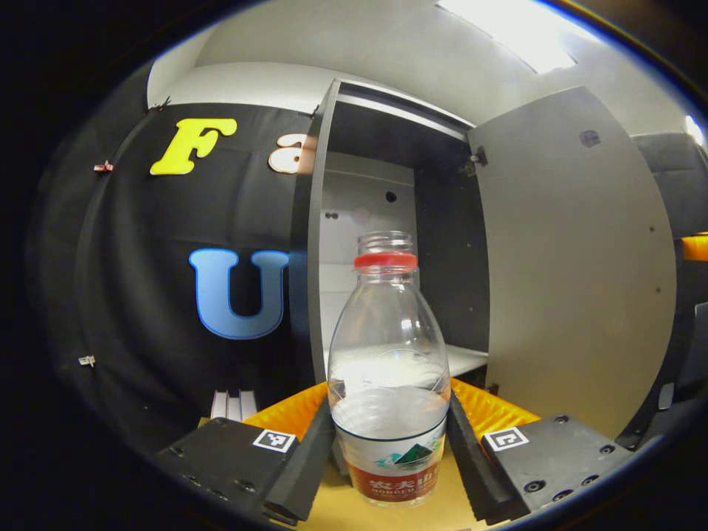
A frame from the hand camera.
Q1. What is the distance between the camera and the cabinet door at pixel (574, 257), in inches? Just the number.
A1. 9.7

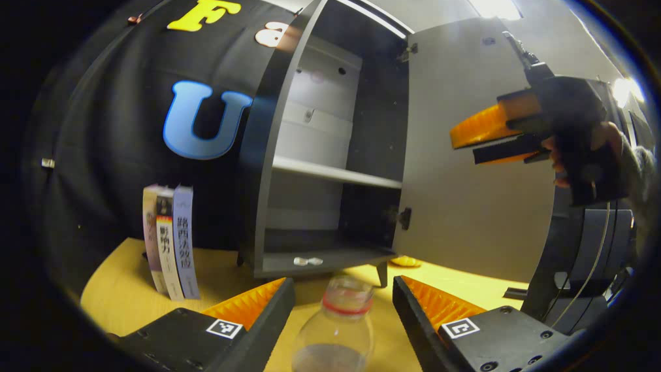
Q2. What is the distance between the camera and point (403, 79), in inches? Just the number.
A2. 21.6

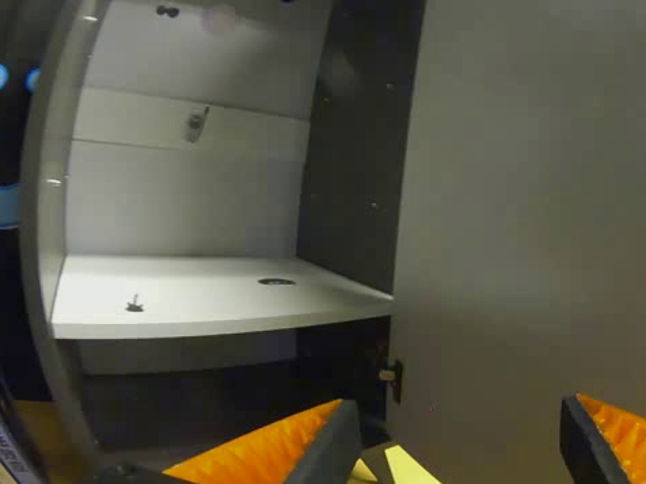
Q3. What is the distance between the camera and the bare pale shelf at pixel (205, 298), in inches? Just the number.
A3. 16.7

